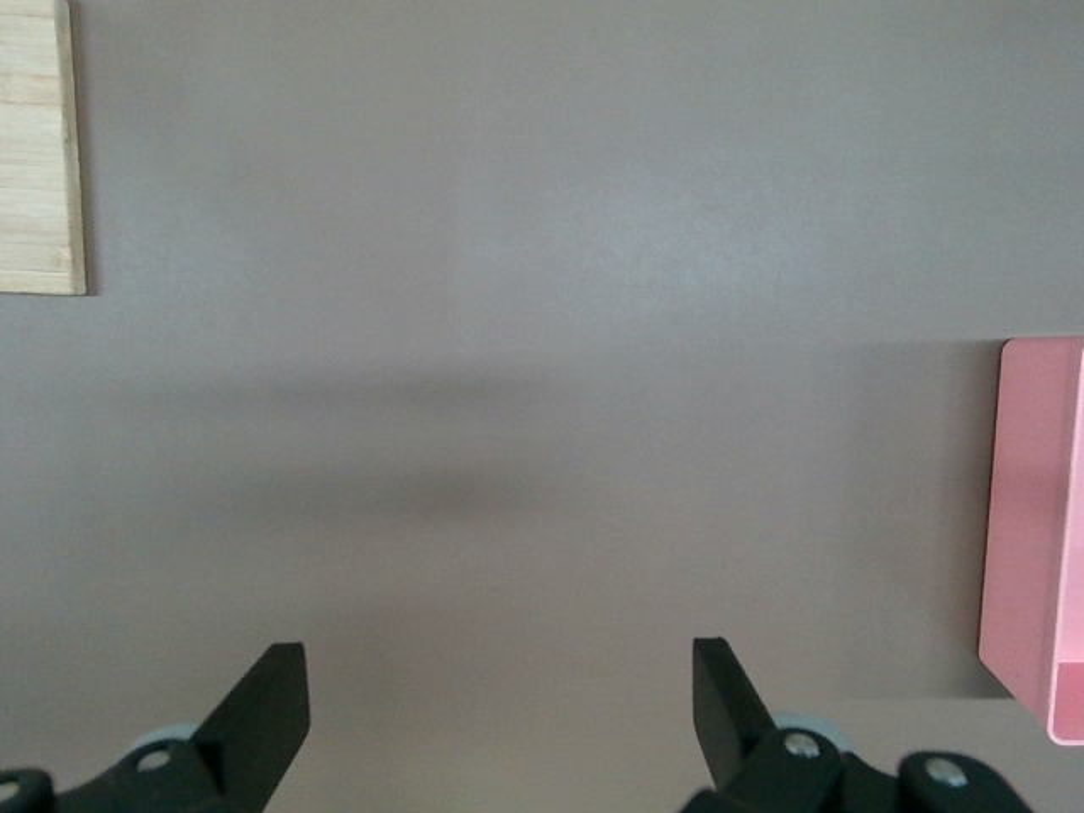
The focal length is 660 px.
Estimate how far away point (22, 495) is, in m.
0.605
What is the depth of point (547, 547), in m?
0.599
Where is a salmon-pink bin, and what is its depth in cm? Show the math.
Pixel: (1034, 510)
Opposite edges: (1031, 339), (1031, 712)
Apparent size = 712 − 339 = 373 px
Physical size ≈ 30.3 cm
Distance from the camera = focal length × physical size ÷ apparent size = 660 × 30.3 ÷ 373 = 53.6 cm
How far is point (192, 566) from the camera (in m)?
0.611
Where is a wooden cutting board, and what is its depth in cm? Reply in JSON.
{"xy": [39, 153], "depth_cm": 54.4}
